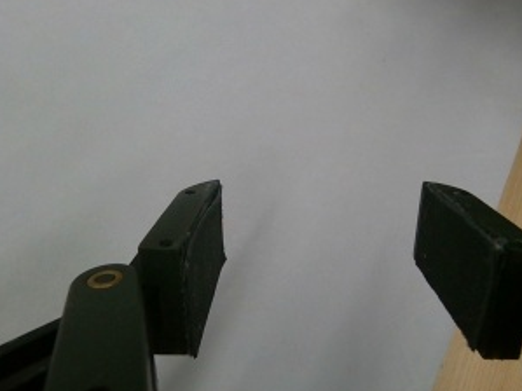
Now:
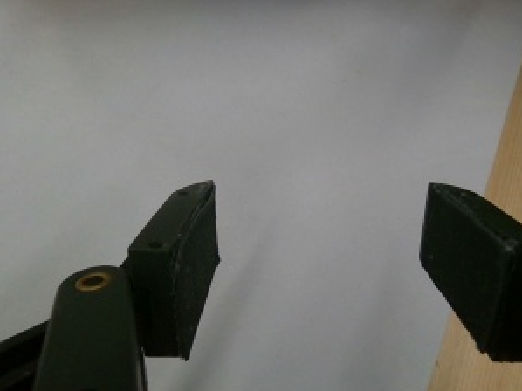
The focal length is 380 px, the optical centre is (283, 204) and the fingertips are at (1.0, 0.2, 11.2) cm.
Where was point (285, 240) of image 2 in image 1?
[288, 234]
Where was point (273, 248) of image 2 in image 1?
[275, 243]
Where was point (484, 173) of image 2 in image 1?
[501, 177]
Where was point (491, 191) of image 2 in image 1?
[506, 195]
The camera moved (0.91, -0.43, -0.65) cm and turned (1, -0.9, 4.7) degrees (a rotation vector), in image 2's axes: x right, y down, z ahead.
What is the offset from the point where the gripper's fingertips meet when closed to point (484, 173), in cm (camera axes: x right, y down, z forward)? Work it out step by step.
Same point in image 1: (501, 177)
Lens distortion: small
Corrected for the turn = (501, 177) rotated by (-1, 0.9, -4.7) degrees = (506, 165)
Parallax in x = 506 − 484 = 22 px
Pixels from centre = 506 − 283 = 223 px
Depth = (focal length × move right − pixels from centre × move ahead) / parallax = (380 × 0.91 − 223 × (-0.65)) / 22 = (345.8 − (-144.95)) / 22 = 490.75 / 22 = 22.3 cm
Right of the camera = (x − centre x) × depth / focal length = (484 − 283) × 22.3 / 380 = 11.8 cm
Down from the camera = (y − centre y) × depth / focal length = (173 − 204) × 22.3 / 380 = -1.8 cm
Offset = (right, down, depth) − fingertips = (11.8, -1.8, 22.3) − (1.0, 0.2, 11.2) = (10.8, -2.0, 11.1) cm
Between the fingers? no
